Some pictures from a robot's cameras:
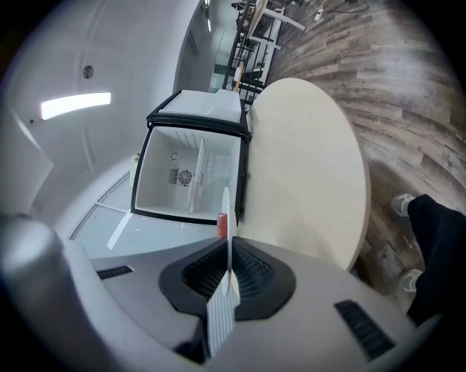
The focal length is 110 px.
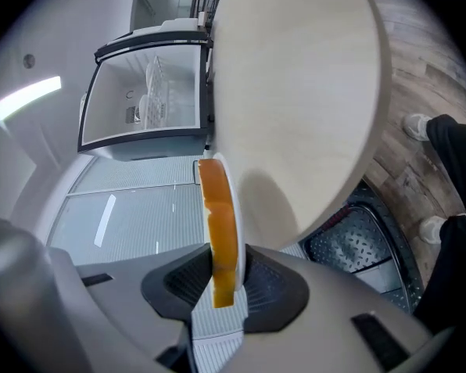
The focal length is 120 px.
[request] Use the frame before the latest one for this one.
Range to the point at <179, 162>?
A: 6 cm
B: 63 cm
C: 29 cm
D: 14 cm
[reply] B
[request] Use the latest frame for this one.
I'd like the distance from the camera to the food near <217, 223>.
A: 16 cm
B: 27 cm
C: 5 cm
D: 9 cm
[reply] D
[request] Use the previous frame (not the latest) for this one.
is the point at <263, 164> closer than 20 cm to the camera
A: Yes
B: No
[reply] B
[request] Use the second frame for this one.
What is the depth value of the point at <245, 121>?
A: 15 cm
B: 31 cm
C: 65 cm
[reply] A
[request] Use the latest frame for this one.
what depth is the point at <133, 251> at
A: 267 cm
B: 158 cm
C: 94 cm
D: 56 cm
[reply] D
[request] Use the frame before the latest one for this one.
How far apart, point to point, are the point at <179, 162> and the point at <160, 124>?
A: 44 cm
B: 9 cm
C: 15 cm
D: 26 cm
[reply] D
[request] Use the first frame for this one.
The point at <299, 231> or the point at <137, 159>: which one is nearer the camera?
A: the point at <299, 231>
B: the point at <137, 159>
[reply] A
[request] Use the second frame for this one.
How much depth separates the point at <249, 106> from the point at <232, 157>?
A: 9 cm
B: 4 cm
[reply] A
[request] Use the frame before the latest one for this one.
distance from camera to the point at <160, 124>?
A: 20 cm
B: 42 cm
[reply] B
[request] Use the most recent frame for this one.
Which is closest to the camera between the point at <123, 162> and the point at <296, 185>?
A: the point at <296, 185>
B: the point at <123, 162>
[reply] A
